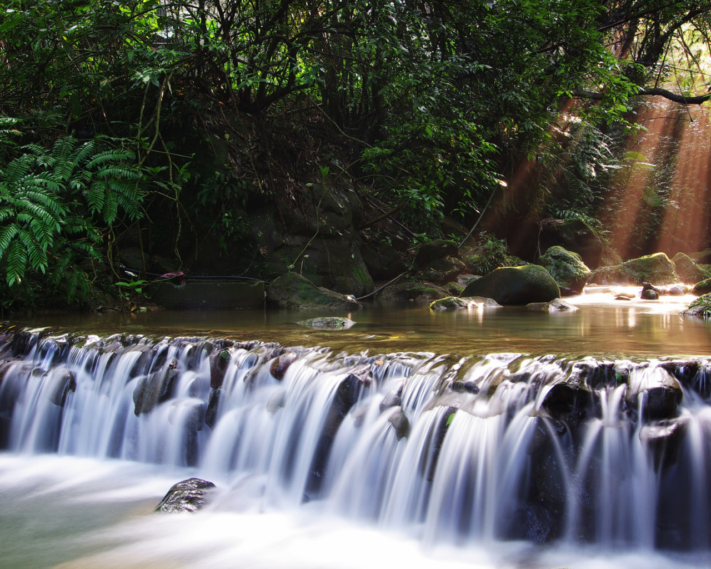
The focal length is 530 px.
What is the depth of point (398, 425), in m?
3.039
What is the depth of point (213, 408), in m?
3.725
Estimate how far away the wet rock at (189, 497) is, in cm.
302.7
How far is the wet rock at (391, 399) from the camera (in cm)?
315.4
